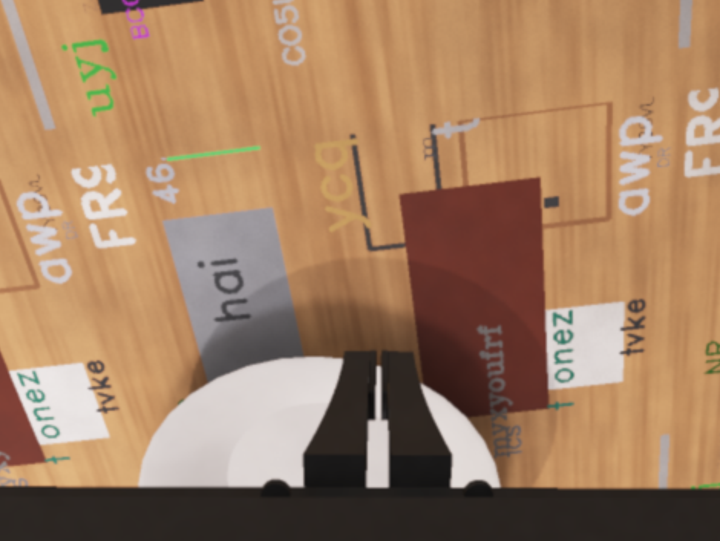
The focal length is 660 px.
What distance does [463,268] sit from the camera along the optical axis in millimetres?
290

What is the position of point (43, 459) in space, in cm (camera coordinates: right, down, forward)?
(-15.8, 9.4, 34.2)

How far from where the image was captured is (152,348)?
313mm

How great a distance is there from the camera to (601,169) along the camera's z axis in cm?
26.8

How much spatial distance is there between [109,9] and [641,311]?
10.02 inches

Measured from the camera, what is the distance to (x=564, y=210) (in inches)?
10.88

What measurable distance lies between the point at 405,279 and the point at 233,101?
104 mm

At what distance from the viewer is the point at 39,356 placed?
1.039ft

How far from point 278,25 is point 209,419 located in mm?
176

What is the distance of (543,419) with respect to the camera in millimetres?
322

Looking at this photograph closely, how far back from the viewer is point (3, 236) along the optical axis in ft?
0.957

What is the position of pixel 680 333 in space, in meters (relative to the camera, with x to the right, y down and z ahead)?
(0.149, 0.029, 0.299)

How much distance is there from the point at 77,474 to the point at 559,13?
314 millimetres

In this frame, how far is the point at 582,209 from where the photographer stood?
0.905 ft

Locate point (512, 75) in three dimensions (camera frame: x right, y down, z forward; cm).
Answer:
(6.0, -7.6, 25.4)

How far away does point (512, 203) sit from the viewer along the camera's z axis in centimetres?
27.6
